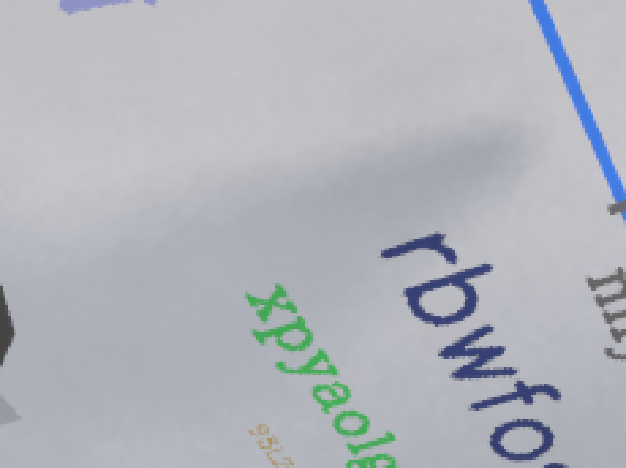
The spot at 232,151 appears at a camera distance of 16.1cm.
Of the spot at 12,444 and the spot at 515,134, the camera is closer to the spot at 515,134.
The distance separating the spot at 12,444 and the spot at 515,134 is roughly 9.6cm.
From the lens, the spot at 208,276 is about 17.5cm away.
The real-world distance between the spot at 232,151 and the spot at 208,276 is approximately 2.2cm.
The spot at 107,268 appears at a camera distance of 17.6cm.
